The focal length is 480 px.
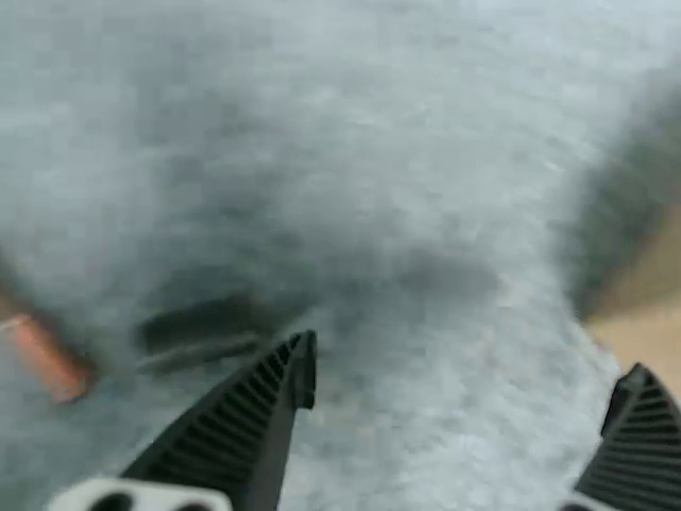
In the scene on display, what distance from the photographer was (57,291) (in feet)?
0.51

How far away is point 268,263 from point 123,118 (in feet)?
0.25

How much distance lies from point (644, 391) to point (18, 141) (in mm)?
200

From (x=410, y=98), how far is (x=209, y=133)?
81mm

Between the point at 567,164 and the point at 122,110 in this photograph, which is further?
the point at 567,164

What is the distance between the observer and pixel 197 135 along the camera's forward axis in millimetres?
177

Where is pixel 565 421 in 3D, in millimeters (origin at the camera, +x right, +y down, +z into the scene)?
(74, 58, 168)

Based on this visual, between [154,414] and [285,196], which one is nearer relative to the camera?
[154,414]

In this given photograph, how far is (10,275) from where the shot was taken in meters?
0.15

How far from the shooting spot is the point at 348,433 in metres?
0.16

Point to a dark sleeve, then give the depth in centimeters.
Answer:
(203,323), 15.9 centimeters

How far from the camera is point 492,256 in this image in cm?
18.1

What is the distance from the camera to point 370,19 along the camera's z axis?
0.669 ft

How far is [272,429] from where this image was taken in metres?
0.10

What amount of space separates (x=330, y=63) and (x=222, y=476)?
0.530ft

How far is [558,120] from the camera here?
0.668 ft

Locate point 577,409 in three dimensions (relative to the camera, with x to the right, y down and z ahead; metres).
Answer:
(0.079, 0.054, 0.170)

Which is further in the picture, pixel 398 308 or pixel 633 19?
pixel 633 19
